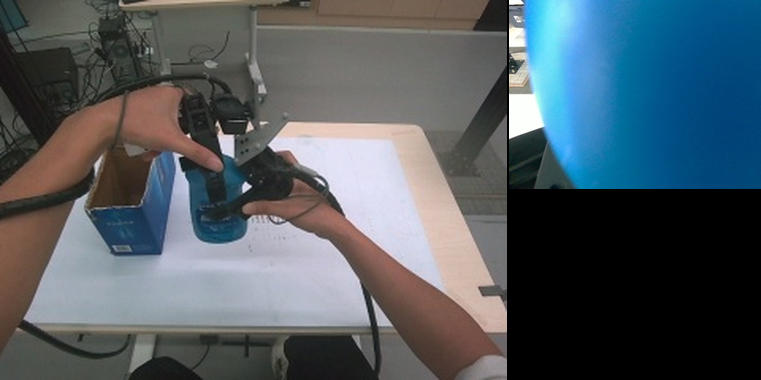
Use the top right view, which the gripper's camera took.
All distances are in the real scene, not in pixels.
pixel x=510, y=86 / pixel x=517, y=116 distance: 35 centimetres
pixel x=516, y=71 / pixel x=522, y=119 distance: 55 centimetres
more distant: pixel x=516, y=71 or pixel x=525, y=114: Pixel x=516, y=71
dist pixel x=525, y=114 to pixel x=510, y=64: 58 centimetres
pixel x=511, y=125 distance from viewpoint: 112 centimetres
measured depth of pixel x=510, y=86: 136 centimetres
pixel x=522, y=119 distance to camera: 115 centimetres
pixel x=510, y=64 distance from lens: 146 centimetres
